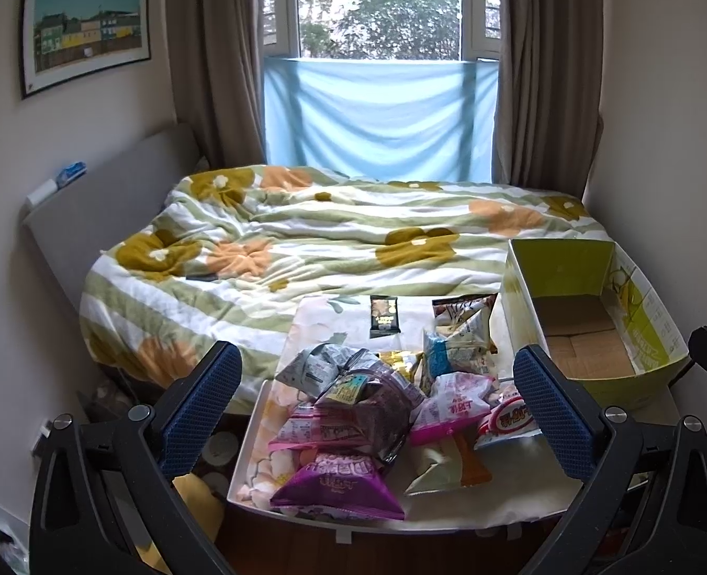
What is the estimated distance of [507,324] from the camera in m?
0.538

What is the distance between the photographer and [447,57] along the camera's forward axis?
1.288 metres

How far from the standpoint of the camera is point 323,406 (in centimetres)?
36.0

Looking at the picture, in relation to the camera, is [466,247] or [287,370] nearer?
[287,370]

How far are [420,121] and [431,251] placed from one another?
91.0cm

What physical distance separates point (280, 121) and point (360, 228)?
941 mm

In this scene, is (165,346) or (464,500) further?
(165,346)

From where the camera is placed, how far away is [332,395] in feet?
1.178

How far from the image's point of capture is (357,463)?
320mm

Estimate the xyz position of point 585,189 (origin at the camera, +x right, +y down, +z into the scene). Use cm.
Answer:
(123.9, -49.5, 134.2)

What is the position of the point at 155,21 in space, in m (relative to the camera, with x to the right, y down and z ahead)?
(-1.050, -1.270, 0.957)

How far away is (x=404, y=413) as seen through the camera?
1.156ft

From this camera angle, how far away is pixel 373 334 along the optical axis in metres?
0.555

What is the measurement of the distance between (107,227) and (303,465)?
110.3 cm

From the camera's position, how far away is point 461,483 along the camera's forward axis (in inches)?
12.54

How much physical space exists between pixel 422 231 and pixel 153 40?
5.315 feet

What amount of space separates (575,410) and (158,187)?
153.1 cm

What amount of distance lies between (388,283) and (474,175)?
1.104 meters

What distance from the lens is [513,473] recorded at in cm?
33.5

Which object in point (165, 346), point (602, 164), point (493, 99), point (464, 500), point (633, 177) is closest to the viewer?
point (464, 500)

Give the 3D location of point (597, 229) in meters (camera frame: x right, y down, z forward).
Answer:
(0.991, -0.214, 1.027)

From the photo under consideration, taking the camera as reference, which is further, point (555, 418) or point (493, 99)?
point (493, 99)

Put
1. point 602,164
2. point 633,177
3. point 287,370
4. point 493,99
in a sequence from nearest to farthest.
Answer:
point 287,370 → point 633,177 → point 602,164 → point 493,99
